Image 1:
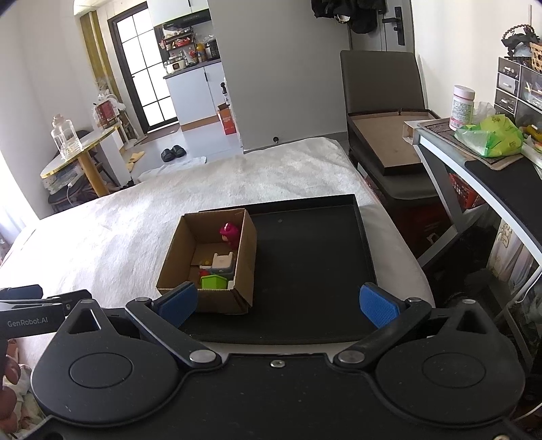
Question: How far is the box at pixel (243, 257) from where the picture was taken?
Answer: roughly 15.7 inches

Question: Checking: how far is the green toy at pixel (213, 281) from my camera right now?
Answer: roughly 15.5 inches

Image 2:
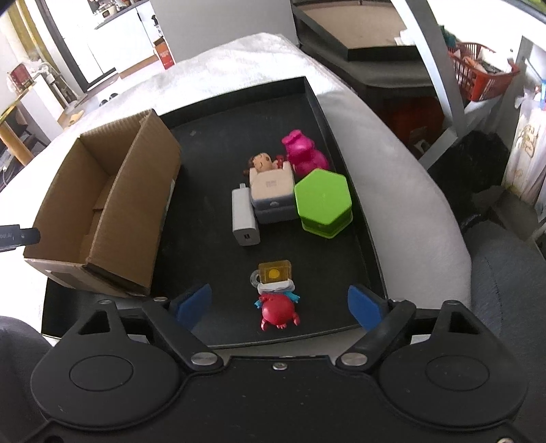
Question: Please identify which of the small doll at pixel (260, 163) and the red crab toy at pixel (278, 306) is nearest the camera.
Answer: the red crab toy

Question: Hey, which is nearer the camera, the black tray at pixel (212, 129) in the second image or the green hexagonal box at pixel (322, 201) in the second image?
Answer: the green hexagonal box

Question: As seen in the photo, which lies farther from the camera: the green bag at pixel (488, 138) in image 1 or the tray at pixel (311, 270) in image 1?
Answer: the tray

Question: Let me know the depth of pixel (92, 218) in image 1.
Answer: roughly 29.2 inches

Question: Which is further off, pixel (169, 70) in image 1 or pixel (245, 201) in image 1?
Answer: pixel (169, 70) in image 1

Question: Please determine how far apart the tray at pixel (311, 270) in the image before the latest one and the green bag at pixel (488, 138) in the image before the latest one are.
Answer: roughly 14.5 inches

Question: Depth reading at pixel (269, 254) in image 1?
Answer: roughly 19.1 inches

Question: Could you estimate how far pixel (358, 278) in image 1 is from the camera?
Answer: roughly 16.2 inches

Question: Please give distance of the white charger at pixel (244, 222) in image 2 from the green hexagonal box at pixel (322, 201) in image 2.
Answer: roughly 2.5 inches

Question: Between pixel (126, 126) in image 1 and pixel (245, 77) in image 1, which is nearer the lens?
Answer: pixel (245, 77) in image 1

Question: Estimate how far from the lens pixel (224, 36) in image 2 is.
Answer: roughly 43.7 inches

